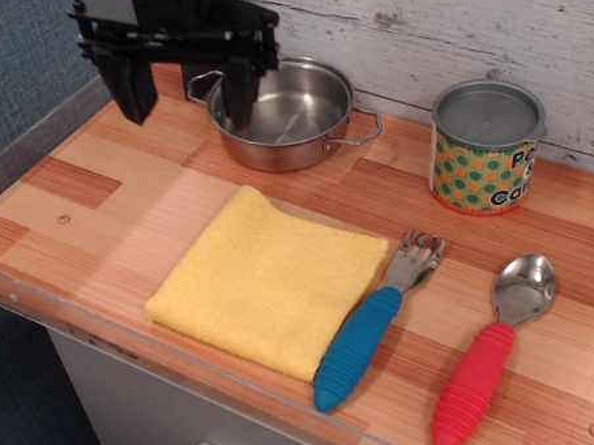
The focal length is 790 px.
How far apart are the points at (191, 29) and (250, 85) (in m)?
0.039
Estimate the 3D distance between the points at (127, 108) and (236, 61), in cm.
7.5
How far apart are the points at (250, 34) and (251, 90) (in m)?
0.027
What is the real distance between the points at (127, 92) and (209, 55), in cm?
5.0
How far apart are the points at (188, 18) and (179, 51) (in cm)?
2.8
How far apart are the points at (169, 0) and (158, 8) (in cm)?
0.8
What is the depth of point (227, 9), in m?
0.384
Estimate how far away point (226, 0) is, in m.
0.388
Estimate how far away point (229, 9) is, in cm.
38.4
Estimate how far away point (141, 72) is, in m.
0.421
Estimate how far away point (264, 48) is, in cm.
39.0
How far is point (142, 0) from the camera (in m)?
0.365
